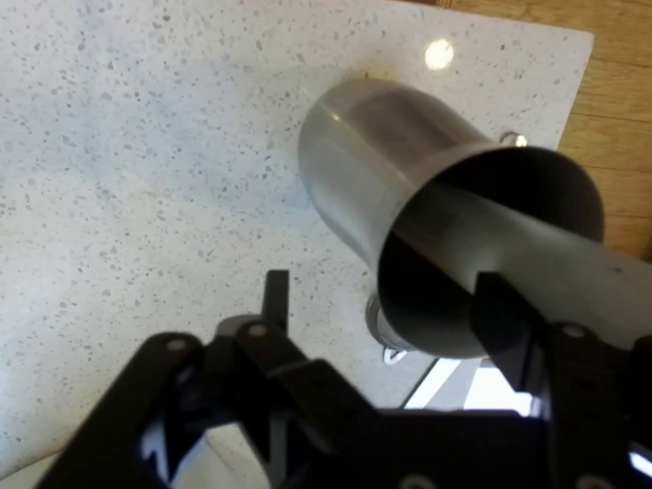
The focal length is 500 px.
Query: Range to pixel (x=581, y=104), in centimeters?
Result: 140.6
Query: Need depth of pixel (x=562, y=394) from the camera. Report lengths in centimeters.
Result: 9.6
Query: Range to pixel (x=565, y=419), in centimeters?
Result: 8.7
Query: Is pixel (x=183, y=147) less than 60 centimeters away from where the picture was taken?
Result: yes
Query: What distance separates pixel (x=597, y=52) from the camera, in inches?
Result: 53.0
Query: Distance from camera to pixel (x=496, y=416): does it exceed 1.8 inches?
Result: yes
